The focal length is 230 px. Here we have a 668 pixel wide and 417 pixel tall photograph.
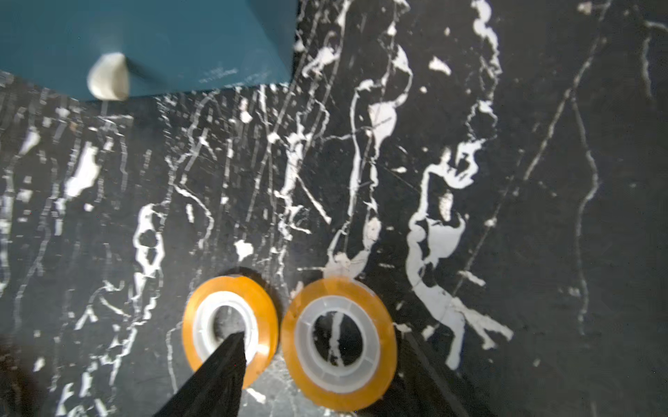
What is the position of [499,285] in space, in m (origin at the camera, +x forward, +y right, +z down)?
(0.099, 0.075, 0.029)

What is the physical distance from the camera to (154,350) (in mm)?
142

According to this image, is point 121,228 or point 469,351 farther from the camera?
point 121,228

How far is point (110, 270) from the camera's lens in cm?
15.8

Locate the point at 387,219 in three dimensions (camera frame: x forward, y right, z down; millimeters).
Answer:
(114, 31, 4)

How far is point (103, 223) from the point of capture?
164mm

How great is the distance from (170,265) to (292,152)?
0.328 ft

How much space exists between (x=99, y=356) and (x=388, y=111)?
0.749ft

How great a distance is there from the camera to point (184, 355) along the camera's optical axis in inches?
5.36

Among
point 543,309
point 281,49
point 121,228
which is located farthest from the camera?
point 121,228

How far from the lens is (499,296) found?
99mm

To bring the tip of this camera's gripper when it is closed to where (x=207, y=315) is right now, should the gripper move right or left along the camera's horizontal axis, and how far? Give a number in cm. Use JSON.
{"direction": "left", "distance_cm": 6.5}

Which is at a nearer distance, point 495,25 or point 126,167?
point 495,25

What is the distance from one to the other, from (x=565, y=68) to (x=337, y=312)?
0.470 ft

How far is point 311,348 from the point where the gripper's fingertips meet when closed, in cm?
2.5

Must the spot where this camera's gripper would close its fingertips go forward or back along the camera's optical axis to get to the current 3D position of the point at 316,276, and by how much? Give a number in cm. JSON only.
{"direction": "forward", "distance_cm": 2.5}

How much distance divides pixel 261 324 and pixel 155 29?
14.1cm

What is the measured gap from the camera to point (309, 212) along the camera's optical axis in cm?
12.5

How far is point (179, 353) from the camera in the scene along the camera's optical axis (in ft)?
0.451

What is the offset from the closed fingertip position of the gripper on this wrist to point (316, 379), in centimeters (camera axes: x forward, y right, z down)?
(1.4, -0.4, 2.3)

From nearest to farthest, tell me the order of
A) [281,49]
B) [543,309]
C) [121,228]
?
[543,309], [281,49], [121,228]

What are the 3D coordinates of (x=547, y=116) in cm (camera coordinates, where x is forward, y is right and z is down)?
(10.1, 9.6, -3.8)

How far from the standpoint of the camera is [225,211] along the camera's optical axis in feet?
0.455

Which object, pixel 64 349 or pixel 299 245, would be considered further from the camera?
pixel 64 349

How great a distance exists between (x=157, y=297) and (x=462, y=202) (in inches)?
7.05

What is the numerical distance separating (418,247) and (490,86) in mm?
77

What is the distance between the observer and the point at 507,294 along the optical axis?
98 millimetres
